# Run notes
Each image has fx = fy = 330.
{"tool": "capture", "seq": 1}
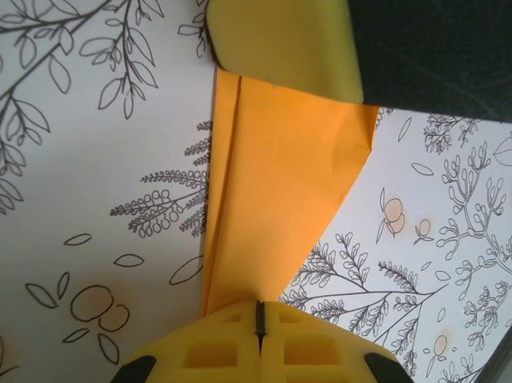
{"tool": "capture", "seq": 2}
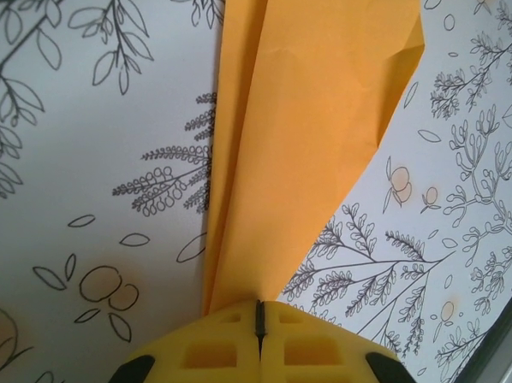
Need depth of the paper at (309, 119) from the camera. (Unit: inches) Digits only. 3.7
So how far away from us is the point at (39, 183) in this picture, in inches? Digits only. 2.6
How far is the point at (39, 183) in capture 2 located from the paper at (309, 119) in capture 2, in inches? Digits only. 2.7
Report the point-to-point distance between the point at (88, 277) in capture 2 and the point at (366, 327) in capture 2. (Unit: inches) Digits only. 3.7
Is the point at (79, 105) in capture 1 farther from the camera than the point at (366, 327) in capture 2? No.
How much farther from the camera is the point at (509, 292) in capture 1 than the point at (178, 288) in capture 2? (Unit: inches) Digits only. 3.4
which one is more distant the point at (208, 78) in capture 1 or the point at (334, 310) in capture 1 point at (334, 310) in capture 1
